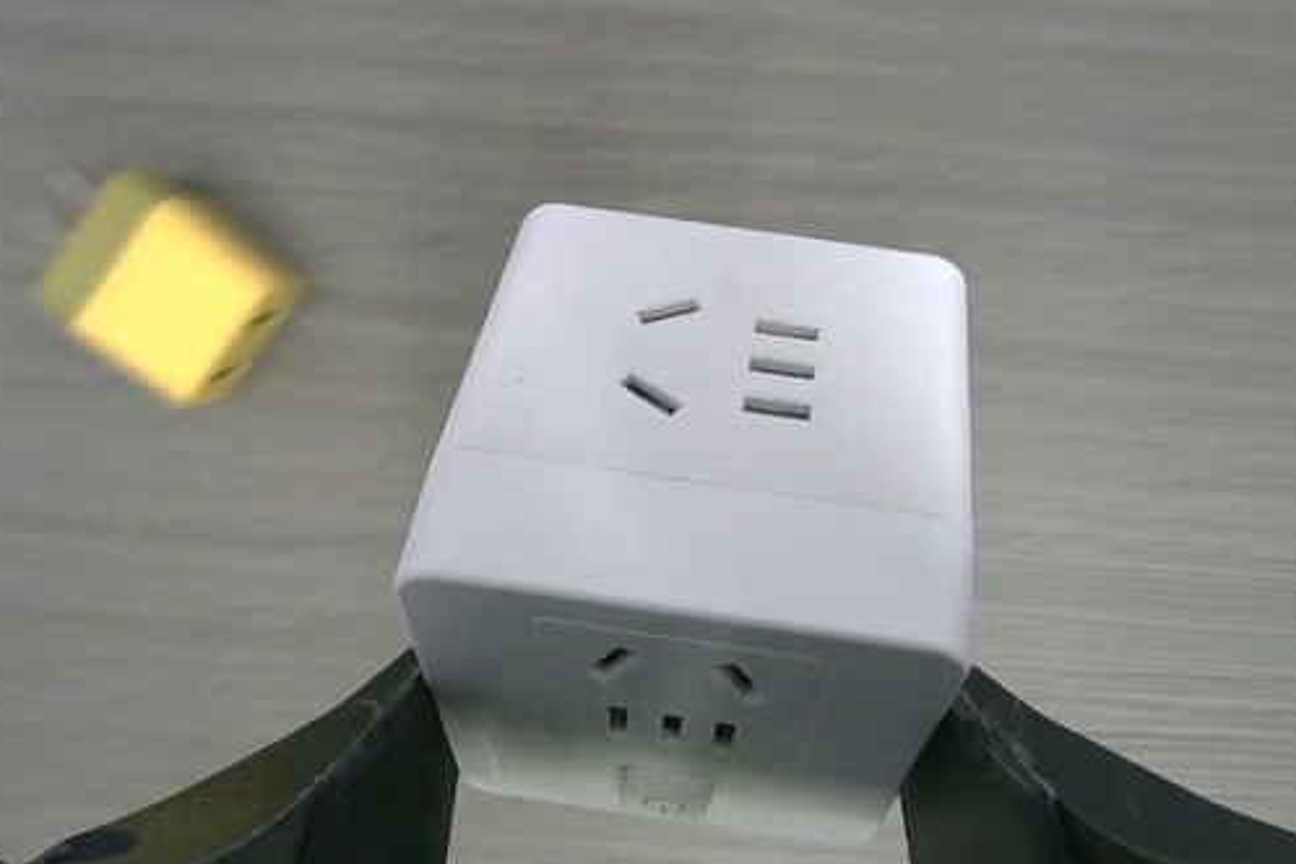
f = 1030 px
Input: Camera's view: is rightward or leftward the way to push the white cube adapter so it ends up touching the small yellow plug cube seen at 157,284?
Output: leftward
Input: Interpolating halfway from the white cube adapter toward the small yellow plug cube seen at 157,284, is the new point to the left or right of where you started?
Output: left
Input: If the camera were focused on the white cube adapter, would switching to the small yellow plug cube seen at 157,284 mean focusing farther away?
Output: yes
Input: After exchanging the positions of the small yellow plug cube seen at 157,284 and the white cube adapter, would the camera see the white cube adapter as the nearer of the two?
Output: no
